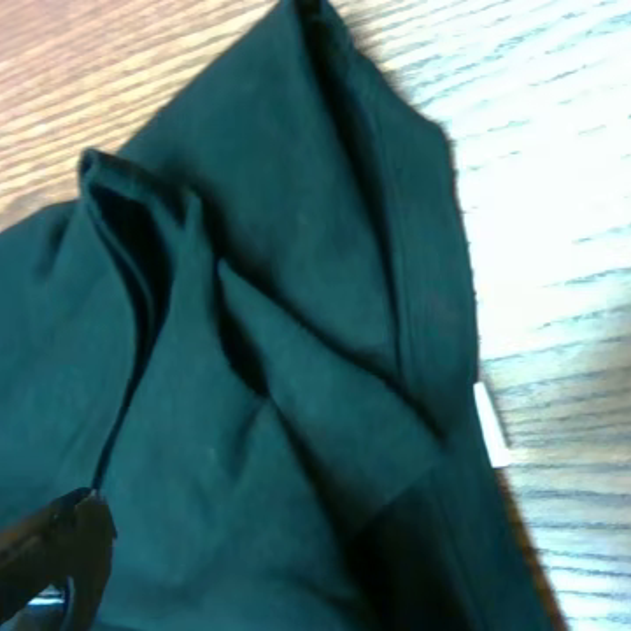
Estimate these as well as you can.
Camera distance of the white tag, in centimetres? Answer: Around 17 cm.
How far do I need to slide sideways to line up with the white tag, in centimetres? Answer: Right 3 cm.
In the direction the gripper is pointing, how far off is the black cloth @ (212, 298), in centimetres? Answer: Around 10 cm.
If the jaws kept going straight ahead, would they pass within 3.1 cm of the black cloth @ (212, 298)? Return a boolean. Answer: False
